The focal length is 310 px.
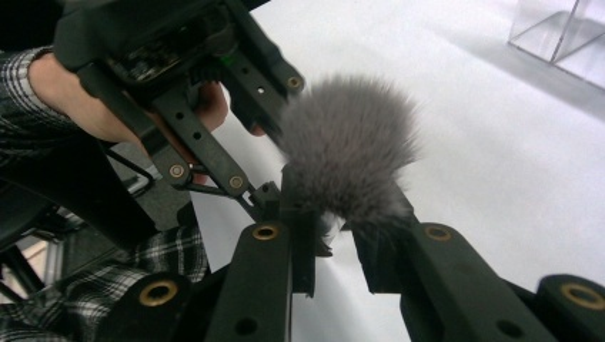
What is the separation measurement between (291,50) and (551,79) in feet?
0.78

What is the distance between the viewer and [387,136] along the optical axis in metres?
0.08

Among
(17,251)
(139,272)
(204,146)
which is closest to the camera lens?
(204,146)

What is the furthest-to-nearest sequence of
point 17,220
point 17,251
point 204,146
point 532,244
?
point 17,251 > point 17,220 > point 532,244 > point 204,146

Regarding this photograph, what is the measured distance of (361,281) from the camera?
190 mm

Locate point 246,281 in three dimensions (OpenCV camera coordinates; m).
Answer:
(-0.011, 0.021, 0.059)

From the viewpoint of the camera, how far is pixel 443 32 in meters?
0.29

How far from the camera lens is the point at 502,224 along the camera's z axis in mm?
185

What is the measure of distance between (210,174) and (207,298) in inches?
2.73

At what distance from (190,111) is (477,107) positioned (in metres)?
0.21

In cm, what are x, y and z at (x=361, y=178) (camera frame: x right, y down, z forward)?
(1.5, 0.2, 7.9)

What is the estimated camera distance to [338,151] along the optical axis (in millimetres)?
80

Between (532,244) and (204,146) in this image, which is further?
(532,244)

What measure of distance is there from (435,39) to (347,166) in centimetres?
26.8

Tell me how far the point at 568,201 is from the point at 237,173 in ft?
0.63

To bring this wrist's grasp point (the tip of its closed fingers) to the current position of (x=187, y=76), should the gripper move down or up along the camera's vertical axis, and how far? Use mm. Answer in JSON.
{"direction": "up", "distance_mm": 47}

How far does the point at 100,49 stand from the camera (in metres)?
0.11

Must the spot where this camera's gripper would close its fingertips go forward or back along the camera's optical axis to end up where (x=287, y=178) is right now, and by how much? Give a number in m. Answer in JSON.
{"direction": "back", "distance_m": 0.023}

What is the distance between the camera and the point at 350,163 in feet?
0.26

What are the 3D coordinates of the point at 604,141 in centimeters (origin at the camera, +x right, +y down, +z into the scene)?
(19.0, -1.8, 19.4)

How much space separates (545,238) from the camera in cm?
17.4

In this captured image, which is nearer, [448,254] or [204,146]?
[448,254]

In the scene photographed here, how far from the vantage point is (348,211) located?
8.0 cm

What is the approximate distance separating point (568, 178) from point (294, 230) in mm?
197

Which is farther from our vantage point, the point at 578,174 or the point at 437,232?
the point at 578,174

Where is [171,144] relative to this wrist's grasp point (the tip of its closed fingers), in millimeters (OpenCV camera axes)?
(-63, -17, 17)

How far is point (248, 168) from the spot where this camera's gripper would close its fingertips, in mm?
164
